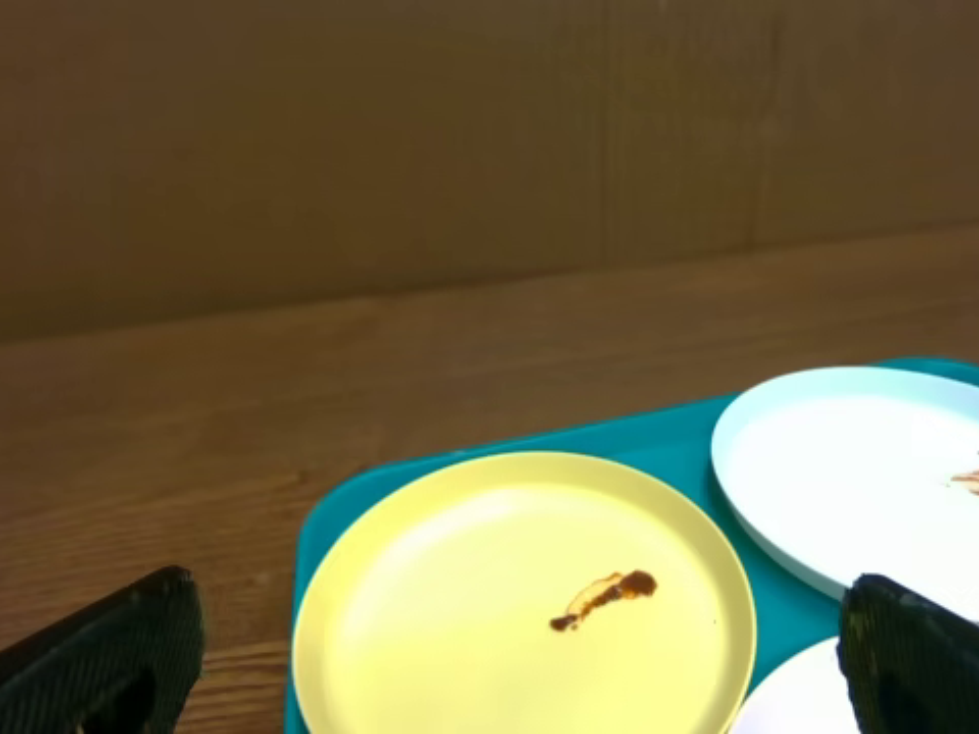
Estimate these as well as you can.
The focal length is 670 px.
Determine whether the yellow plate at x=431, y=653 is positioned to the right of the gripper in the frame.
no
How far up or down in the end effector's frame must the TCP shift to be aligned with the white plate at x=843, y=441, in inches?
It's 5.1 inches down in the gripper's frame.
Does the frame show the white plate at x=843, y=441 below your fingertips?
No.
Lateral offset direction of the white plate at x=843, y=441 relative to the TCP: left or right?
Right for the white plate at x=843, y=441.
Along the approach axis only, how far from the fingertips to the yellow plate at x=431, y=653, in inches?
Looks like 4.8 inches.
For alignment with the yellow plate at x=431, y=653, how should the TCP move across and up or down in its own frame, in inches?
You'd move 1.4 inches left and 6.0 inches down.
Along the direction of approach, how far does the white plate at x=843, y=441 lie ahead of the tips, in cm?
It's 24.6 centimetres.
